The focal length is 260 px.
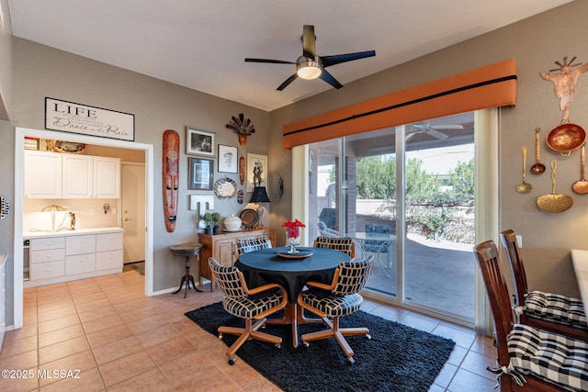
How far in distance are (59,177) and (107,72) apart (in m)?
2.30

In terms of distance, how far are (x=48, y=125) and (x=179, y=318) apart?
2.65 m

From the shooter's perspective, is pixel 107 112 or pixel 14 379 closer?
pixel 14 379

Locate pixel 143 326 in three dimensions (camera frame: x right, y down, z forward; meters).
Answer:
(-1.63, 1.41, 2.80)

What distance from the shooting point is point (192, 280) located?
3.86 m

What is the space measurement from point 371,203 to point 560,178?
188cm

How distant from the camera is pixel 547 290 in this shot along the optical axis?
2.29 meters

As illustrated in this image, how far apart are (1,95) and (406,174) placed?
3986 millimetres

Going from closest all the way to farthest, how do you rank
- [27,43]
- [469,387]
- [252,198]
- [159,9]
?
[469,387]
[159,9]
[27,43]
[252,198]

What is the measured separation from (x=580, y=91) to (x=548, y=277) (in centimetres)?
161

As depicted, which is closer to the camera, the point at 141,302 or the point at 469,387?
the point at 469,387

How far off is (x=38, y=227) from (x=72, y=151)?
1434 millimetres

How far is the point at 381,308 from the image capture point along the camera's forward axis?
10.8 ft

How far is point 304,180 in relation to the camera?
14.5 ft

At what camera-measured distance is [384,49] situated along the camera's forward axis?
290cm

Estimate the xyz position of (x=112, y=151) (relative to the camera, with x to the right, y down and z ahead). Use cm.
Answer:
(-358, -87, 509)

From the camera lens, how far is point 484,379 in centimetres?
196

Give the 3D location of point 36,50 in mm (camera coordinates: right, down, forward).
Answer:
(-2840, -1610, 2842)

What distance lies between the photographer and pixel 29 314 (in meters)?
3.05

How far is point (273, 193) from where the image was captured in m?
4.90

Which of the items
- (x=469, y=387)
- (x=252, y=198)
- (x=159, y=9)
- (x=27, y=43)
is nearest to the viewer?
(x=469, y=387)

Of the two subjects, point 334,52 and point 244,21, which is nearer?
point 244,21

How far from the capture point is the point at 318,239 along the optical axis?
3539 mm
